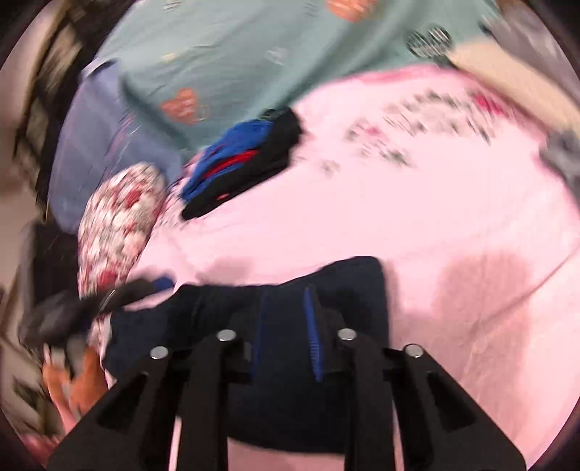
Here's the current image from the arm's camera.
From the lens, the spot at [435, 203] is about 19.5 cm away.
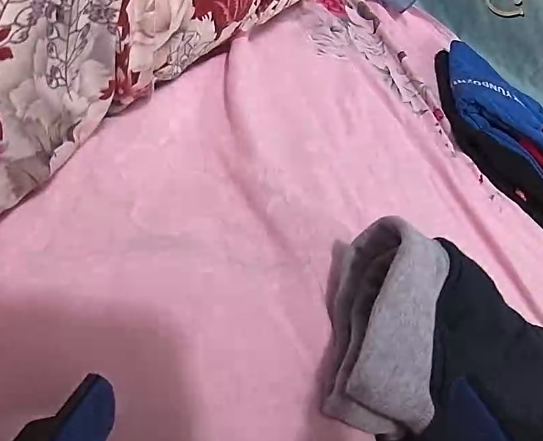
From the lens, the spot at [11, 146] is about 12.4 cm away.
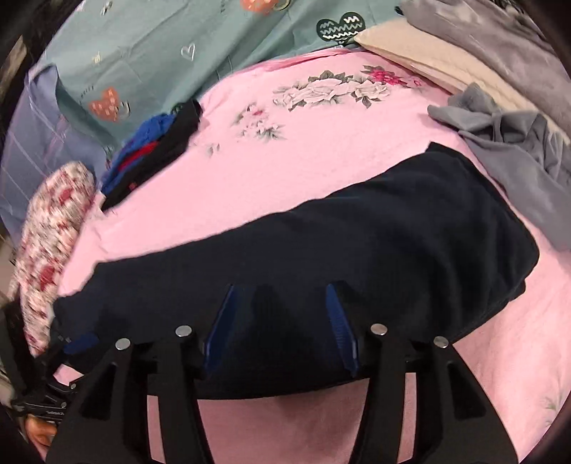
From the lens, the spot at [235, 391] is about 10.6 cm away.
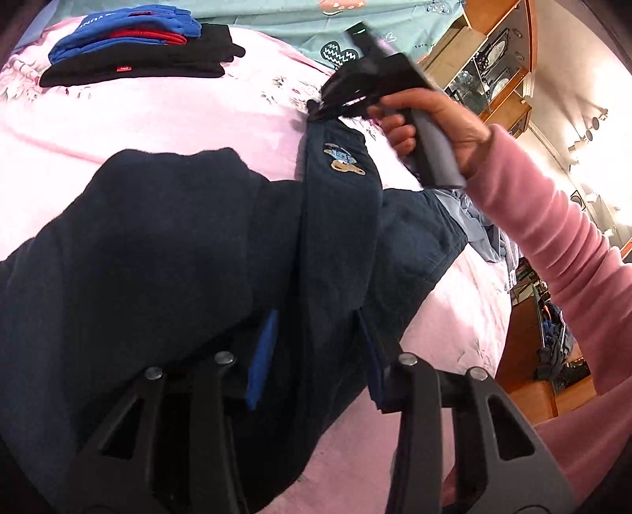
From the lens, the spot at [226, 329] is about 10.6 cm away.
